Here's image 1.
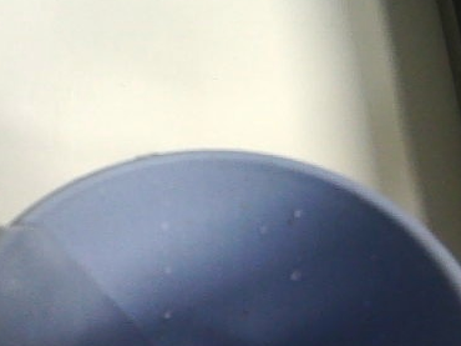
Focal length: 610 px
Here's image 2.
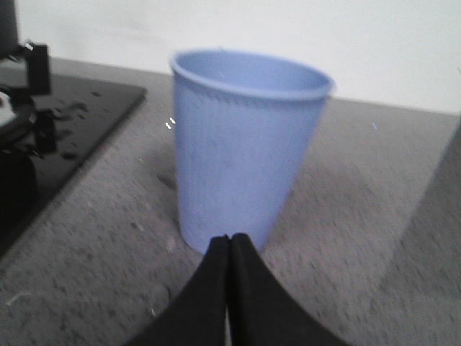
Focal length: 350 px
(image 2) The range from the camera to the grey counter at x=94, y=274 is 18.4 cm.
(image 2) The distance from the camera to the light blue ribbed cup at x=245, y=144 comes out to 16.5 cm.
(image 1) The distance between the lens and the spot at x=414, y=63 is 31.4 cm.
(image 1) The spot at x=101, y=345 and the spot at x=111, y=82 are 26.0 cm apart.
